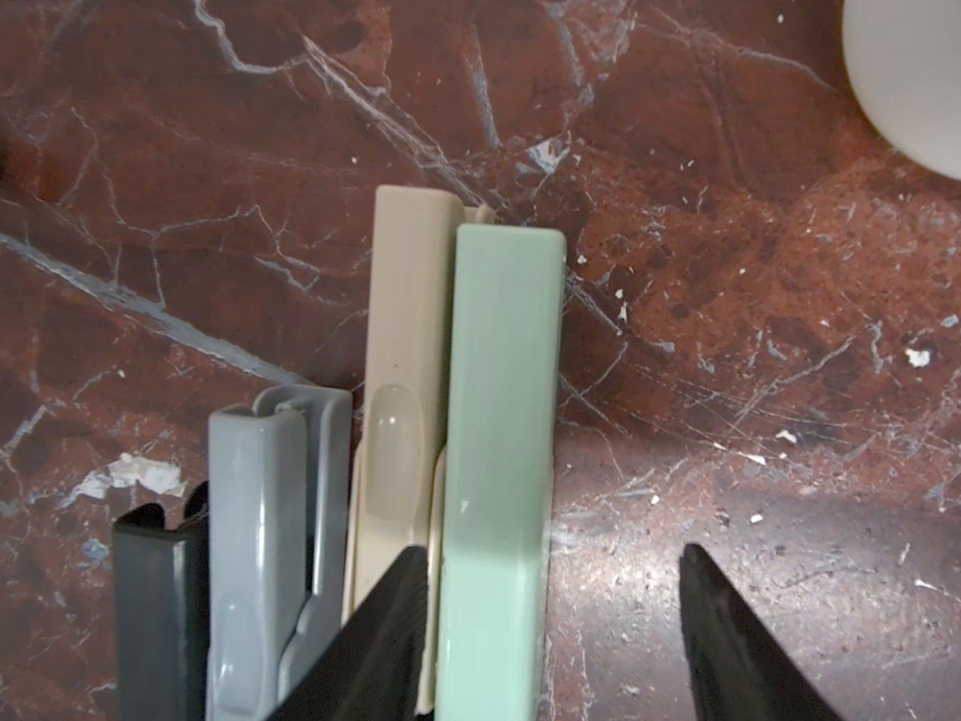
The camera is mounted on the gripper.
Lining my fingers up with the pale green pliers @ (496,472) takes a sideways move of 0.014m left.
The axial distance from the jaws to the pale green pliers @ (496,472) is 0.026m.
